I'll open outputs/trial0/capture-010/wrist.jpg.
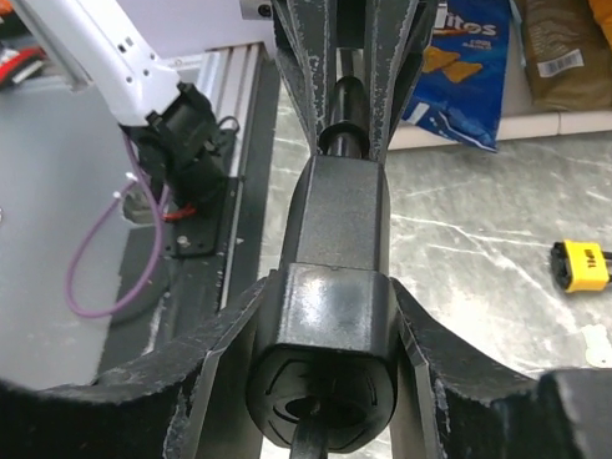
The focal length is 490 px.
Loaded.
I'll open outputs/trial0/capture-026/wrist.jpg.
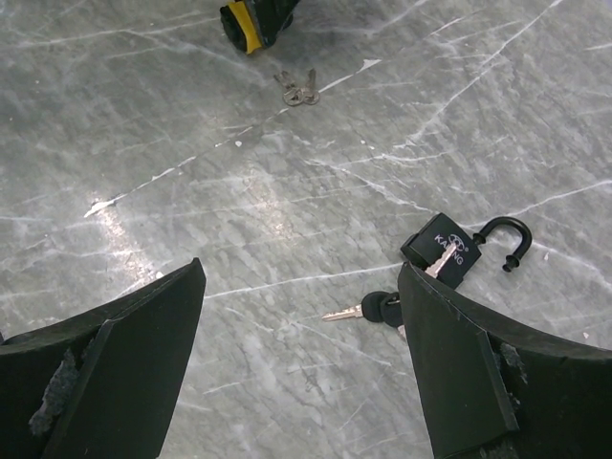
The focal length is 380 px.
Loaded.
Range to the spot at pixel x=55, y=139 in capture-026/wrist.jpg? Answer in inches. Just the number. 13.9
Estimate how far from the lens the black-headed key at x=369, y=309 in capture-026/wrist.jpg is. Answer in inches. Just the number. 12.8
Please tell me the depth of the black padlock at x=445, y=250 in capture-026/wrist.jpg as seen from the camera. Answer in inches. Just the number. 12.6
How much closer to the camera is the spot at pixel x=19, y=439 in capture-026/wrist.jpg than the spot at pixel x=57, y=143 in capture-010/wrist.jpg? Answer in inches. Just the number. 27.1
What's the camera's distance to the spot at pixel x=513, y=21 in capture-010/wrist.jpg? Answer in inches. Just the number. 25.5
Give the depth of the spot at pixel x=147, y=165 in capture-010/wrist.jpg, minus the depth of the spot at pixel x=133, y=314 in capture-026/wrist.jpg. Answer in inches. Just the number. 17.6
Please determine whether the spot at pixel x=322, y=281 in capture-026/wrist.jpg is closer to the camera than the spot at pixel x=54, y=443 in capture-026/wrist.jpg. No.
